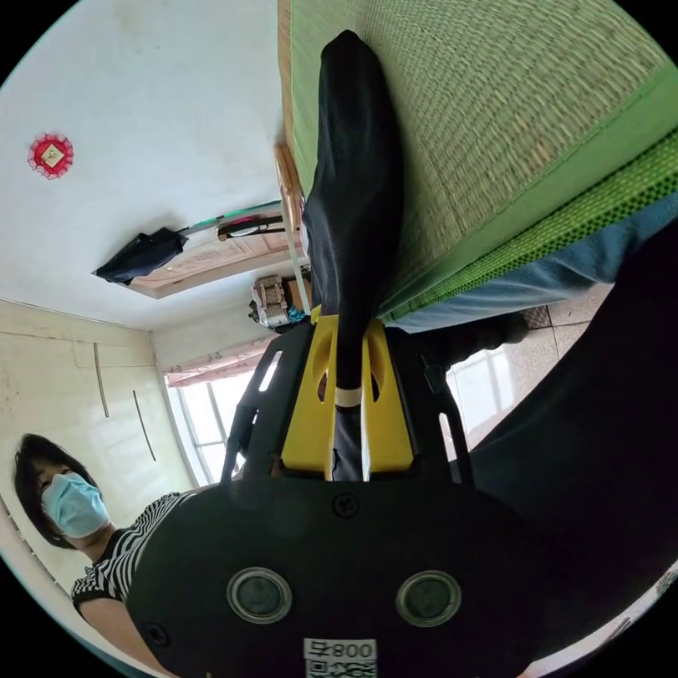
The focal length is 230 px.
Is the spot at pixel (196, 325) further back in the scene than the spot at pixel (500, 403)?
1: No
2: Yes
2

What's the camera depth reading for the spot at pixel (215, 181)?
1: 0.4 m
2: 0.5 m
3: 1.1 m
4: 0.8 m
3

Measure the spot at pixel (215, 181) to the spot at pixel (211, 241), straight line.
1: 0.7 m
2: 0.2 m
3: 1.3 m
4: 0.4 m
1

